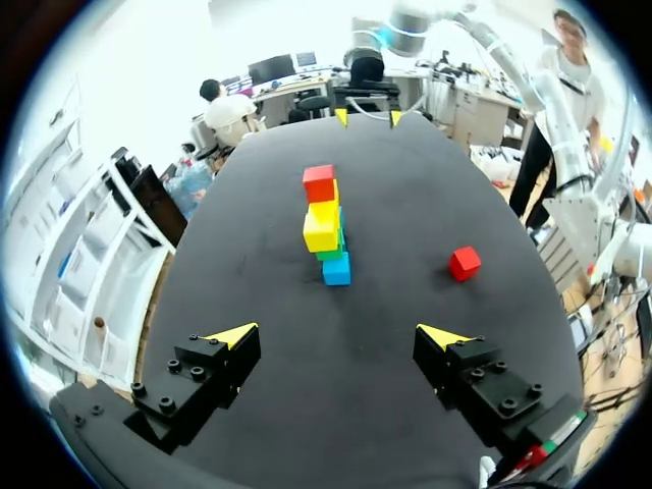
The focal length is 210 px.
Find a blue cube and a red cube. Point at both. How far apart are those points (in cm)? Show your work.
Blue cube: at (336, 270), depth ≈ 24.8 cm
Red cube: at (465, 260), depth ≈ 23.1 cm
Gap across the image ≈ 15.9 cm
Depth gap = 24.8 - 23.1 = 1.7 cm
Total distance = sqrt(gap across the image^2 + depth gap^2) = sqrt(15.9^2 + 1.7^2) = 16.0 cm
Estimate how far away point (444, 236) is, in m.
0.29
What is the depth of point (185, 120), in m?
1.84
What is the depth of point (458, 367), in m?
0.06
